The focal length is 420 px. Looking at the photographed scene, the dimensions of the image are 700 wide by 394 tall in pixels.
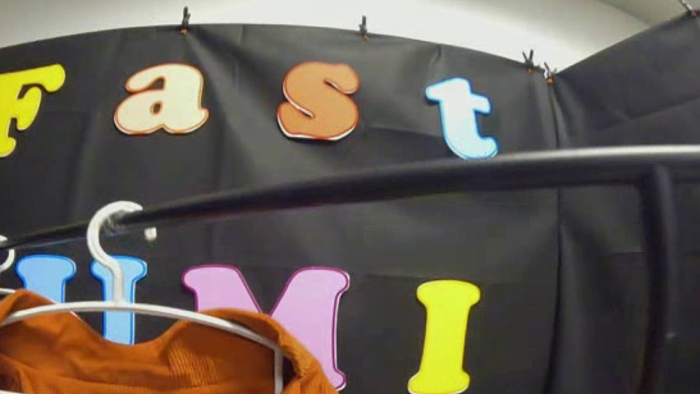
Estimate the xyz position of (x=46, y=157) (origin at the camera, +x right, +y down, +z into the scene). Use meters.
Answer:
(-0.702, -0.141, 0.776)

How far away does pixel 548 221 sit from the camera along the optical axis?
3.398 ft

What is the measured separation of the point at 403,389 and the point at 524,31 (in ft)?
6.346

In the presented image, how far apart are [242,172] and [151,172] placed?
206 mm

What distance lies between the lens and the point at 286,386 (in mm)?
293

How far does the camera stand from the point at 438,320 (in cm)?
84.1

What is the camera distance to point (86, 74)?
0.877m

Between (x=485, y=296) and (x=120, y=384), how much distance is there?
813mm

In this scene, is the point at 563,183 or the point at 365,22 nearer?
the point at 563,183

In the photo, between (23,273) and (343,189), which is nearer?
(343,189)

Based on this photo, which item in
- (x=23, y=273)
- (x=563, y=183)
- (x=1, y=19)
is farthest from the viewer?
(x=1, y=19)

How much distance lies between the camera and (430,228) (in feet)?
3.060

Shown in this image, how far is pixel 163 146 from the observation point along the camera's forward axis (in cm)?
86.5

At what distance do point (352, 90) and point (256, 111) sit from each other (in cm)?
26.1

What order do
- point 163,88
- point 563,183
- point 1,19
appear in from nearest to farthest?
point 563,183 < point 163,88 < point 1,19

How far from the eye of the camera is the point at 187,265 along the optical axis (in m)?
0.767

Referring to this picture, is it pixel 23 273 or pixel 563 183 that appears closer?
pixel 563 183

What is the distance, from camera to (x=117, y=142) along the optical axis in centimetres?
83.9

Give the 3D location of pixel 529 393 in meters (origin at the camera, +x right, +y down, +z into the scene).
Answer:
(0.470, 0.519, 0.842)

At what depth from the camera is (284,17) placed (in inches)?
47.81

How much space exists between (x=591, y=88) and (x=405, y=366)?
3.781ft

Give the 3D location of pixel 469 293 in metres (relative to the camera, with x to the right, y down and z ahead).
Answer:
(0.277, 0.237, 0.882)

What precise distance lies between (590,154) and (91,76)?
3.630 ft
